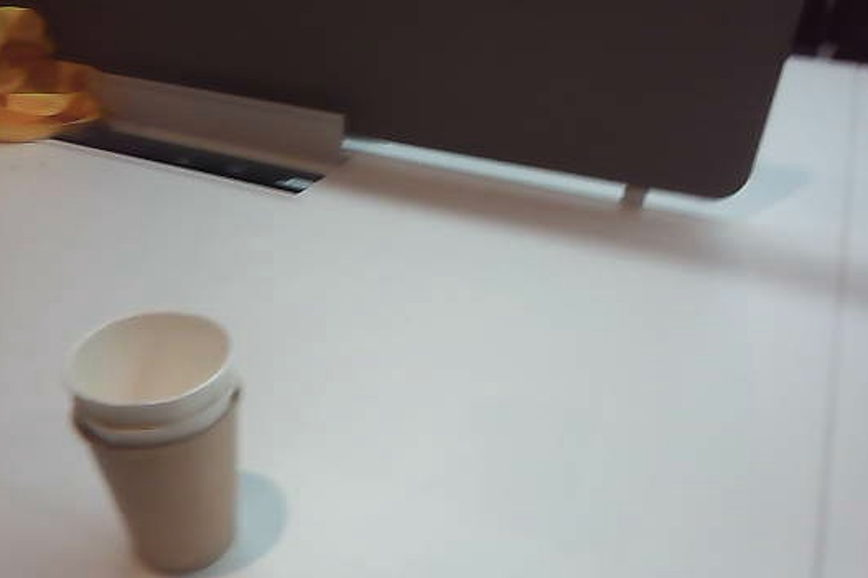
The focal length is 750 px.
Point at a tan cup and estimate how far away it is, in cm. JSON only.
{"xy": [162, 349], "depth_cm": 36.9}
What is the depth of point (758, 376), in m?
0.534
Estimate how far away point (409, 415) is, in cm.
49.1
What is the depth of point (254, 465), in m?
0.453
